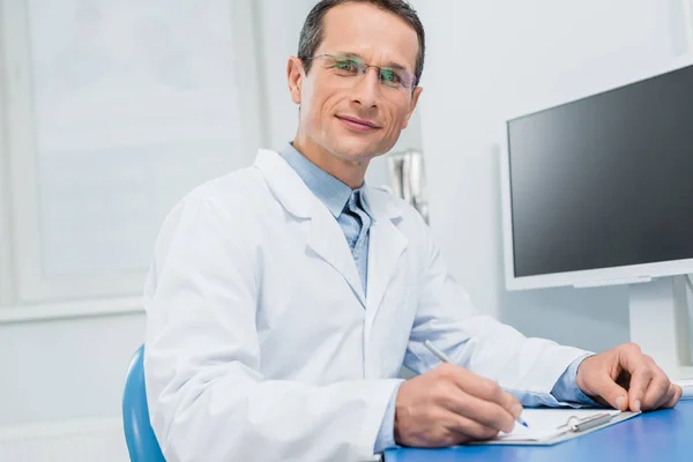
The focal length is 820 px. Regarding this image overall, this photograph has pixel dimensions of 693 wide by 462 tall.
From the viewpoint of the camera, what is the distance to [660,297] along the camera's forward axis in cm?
154

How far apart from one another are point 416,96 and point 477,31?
25.6 inches

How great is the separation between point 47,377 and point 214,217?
182cm

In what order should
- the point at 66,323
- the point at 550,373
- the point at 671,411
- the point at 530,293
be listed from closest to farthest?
the point at 671,411
the point at 550,373
the point at 530,293
the point at 66,323

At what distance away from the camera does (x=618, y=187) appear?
1.56 meters

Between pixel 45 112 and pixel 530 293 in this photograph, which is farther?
pixel 45 112

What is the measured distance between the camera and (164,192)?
113 inches

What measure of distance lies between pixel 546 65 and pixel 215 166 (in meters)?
1.33

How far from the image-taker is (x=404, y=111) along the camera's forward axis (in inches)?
55.9

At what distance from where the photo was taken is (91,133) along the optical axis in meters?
2.83

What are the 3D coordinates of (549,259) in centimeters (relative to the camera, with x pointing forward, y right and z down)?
(170, 42, 6)

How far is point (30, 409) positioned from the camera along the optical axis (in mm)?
2703

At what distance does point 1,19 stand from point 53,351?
3.83 feet

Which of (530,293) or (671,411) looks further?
(530,293)

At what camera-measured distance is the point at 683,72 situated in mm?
1443

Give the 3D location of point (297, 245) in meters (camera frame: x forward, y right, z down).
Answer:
(1.24, -0.07, 0.02)

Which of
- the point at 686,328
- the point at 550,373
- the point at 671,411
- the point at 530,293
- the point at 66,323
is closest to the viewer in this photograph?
the point at 671,411

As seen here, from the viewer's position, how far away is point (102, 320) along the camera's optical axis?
2746 mm

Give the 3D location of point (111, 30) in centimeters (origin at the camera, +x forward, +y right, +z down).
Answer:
(286, -82, -70)

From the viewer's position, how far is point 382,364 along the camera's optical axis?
130 cm

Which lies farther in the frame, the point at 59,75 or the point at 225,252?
the point at 59,75

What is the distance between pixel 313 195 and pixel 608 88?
65 cm

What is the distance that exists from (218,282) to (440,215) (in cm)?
116
